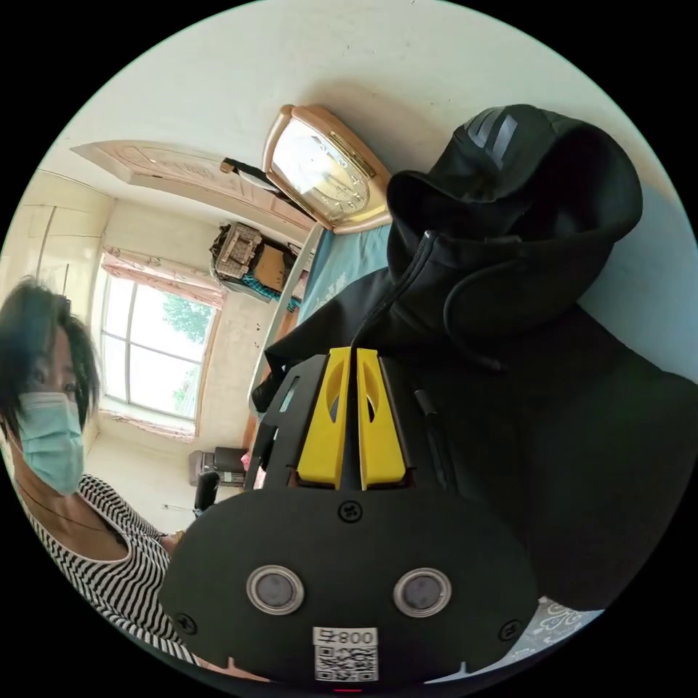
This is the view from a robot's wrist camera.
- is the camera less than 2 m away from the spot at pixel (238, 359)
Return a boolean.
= False
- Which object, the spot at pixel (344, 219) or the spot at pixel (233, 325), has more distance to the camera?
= spot at pixel (233, 325)
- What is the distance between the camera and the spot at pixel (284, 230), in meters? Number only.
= 2.05
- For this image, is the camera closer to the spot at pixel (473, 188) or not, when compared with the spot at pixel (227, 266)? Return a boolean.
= True
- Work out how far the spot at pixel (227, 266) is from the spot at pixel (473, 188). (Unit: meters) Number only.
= 2.72
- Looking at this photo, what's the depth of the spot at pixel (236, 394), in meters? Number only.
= 3.75
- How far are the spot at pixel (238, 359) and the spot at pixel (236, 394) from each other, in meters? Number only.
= 0.77
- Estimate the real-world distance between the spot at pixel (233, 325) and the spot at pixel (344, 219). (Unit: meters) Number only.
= 3.24
